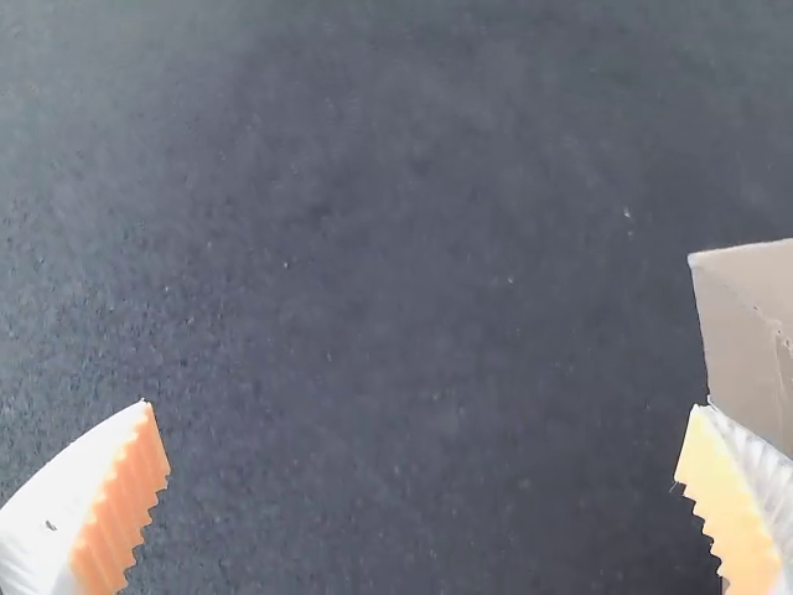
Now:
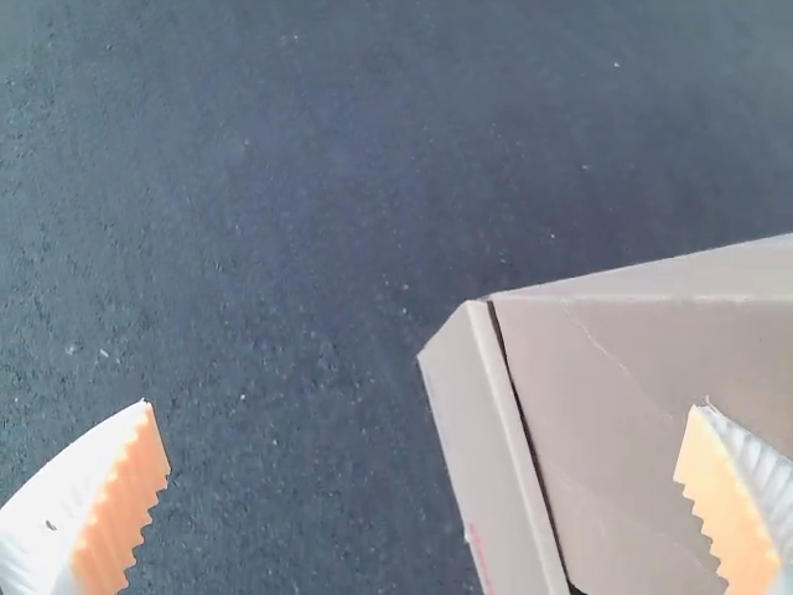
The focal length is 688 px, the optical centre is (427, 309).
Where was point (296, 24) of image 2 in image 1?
[508, 264]
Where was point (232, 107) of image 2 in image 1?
[443, 368]
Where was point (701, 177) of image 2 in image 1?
out of view
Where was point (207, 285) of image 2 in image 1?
[421, 571]
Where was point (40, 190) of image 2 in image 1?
[216, 438]
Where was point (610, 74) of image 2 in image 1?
out of view
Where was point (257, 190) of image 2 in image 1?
[474, 471]
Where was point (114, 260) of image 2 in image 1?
[315, 535]
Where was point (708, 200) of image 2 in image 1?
out of view
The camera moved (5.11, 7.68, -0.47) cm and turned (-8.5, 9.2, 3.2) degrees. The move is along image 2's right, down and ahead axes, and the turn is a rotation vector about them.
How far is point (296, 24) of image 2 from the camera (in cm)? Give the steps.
Same point in image 1: (508, 264)
Lens distortion: too large to triangulate
Depth ≈ 31.4 cm
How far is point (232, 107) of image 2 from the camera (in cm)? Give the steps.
Same point in image 1: (443, 368)
Lens distortion: too large to triangulate
Depth ≈ 29.5 cm
